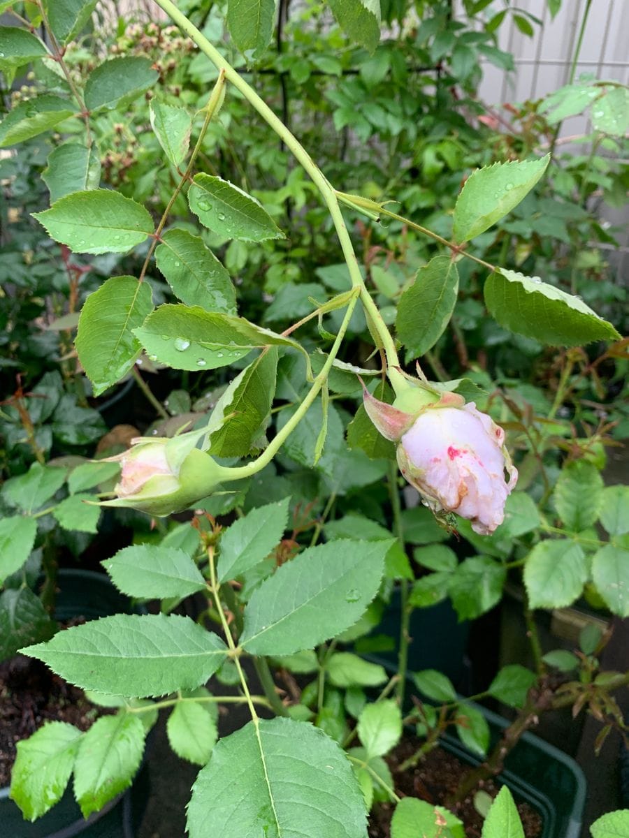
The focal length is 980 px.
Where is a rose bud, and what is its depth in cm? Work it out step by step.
Pixel: (449, 453)
Opposite edges: (365, 390), (502, 520)
Size in the image = √((502 - 365)² + (520 - 390)²) = 189 px
Physical size ≈ 5.2 cm
Depth = focal length × physical size / size in the image = 980 × 5.2 / 189 = 27.0 cm
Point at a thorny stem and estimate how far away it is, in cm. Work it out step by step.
Pixel: (403, 584)
Opposite edges: (393, 460), (402, 704)
Size in the image = √((402 - 393)² + (704 - 460)²) = 244 px
Physical size ≈ 14.5 cm
Depth = focal length × physical size / size in the image = 980 × 14.5 / 244 = 58.2 cm
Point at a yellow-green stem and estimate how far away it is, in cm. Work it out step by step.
Pixel: (298, 412)
Opposite edges: (239, 479), (355, 297)
Size in the image = √((355 - 239)² + (479 - 297)²) = 216 px
Physical size ≈ 6.3 cm
Depth = focal length × physical size / size in the image = 980 × 6.3 / 216 = 28.6 cm
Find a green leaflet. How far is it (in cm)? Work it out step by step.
Pixel: (134, 654)
Opposite edges: (24, 653), (225, 654)
Size in the image = √((225 - 24)² + (654 - 653)²) = 201 px
Physical size ≈ 6.9 cm
Depth = focal length × physical size / size in the image = 980 × 6.9 / 201 = 33.6 cm
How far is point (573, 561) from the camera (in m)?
0.475
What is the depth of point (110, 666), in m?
0.331
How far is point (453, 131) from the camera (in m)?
0.781
